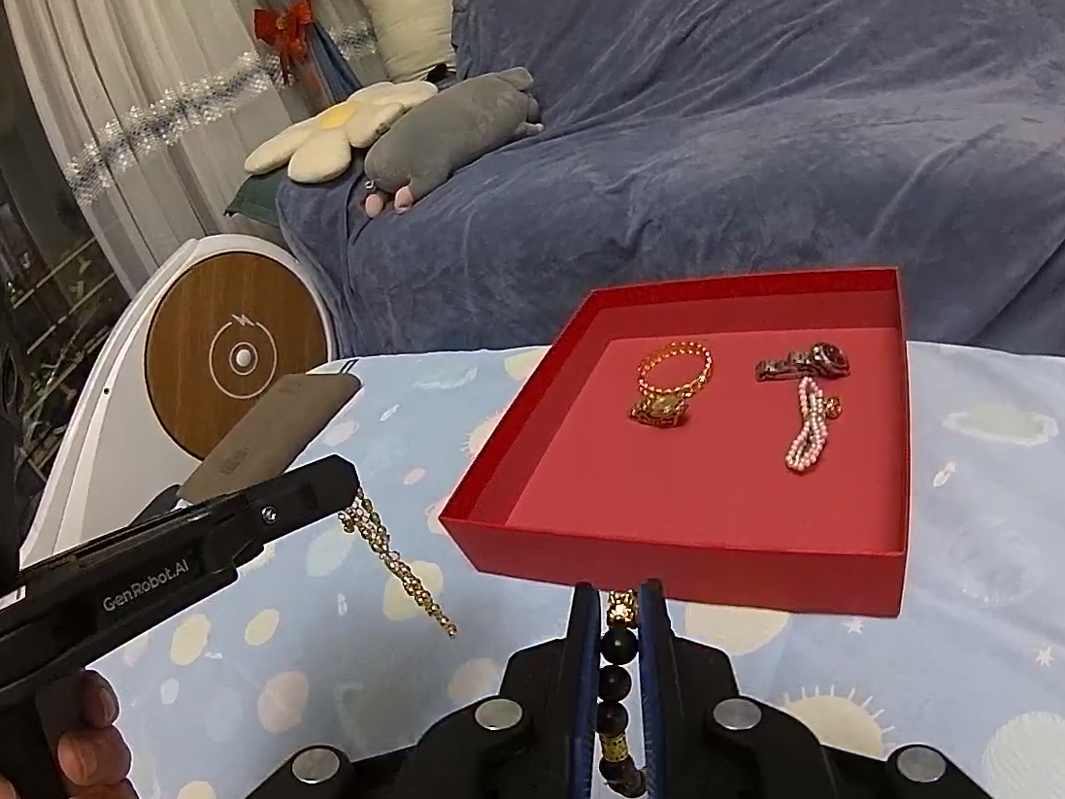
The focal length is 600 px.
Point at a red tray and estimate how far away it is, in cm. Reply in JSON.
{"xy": [676, 556], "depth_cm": 26.4}
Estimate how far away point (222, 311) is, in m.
1.00
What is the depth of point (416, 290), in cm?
111.8
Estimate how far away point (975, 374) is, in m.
0.34
